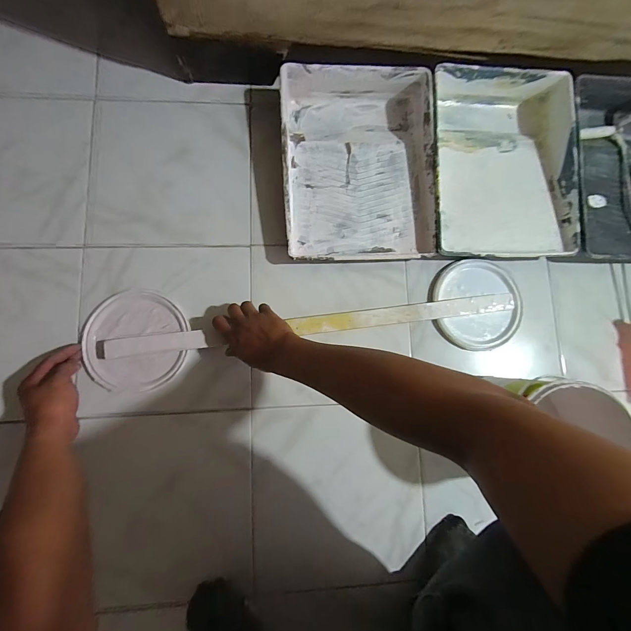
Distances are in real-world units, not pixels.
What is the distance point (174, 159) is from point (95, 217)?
184 millimetres

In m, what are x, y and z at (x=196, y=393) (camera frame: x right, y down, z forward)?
(-0.206, 0.135, 0.546)

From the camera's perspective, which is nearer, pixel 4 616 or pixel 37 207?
pixel 4 616

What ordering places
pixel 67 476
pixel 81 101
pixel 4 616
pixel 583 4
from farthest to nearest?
pixel 81 101 → pixel 583 4 → pixel 67 476 → pixel 4 616

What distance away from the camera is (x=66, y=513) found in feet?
1.086

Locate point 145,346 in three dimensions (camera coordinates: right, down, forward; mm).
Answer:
(-283, 52, 524)

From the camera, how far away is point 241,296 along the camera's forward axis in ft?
1.917

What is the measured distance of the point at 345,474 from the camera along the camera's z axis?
21.89 inches

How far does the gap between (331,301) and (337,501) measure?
0.354 meters

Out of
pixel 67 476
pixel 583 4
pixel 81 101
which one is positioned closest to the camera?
pixel 67 476

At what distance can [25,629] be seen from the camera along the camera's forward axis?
9.62 inches

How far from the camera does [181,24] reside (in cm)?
52.0

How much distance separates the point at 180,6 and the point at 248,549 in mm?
883

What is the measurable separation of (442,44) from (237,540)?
92.4 centimetres

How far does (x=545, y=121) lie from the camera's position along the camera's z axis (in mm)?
654

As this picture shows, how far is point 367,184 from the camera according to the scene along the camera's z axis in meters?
0.609

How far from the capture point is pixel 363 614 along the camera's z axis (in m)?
0.549

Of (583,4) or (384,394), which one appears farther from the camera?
(583,4)

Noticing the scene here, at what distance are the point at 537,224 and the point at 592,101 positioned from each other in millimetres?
329

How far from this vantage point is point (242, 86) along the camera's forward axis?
643mm

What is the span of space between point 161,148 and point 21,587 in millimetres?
660

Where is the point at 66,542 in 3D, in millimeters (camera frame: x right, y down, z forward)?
(-242, 220, 306)

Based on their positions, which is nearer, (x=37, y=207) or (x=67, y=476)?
(x=67, y=476)
